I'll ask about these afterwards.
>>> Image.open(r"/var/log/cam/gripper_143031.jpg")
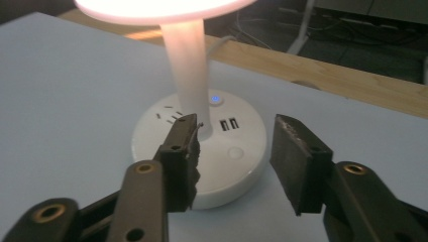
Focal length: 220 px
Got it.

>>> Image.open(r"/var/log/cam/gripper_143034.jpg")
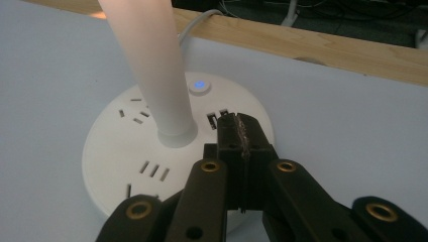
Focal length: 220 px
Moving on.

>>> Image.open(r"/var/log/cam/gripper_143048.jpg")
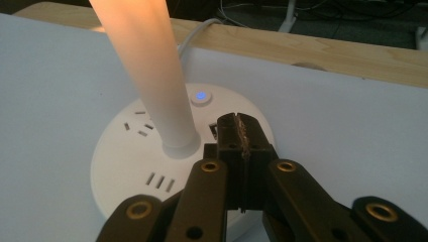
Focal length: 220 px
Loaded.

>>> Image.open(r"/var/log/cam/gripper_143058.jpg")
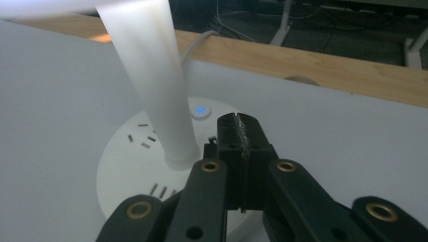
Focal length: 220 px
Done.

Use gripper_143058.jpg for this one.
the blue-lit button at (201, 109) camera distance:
17 cm
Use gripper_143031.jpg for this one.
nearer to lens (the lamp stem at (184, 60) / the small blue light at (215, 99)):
The lamp stem
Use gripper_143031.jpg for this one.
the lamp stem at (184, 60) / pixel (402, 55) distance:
196 cm
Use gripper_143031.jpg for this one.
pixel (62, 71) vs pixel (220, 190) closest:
Pixel (220, 190)
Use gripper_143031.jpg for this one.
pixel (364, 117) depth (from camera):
24 cm
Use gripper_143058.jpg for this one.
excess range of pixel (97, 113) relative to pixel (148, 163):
8 cm
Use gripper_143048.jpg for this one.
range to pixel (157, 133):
15 cm
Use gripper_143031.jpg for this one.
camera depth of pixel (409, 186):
18 cm
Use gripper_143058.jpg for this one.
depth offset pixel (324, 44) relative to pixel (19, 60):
122 cm
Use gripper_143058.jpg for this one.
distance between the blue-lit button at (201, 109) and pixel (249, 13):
195 cm
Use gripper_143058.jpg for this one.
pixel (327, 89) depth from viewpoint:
23 cm
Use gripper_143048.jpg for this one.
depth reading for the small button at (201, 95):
16 cm
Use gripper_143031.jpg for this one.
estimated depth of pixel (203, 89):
15 cm
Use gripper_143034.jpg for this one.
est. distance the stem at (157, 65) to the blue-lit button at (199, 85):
7 cm
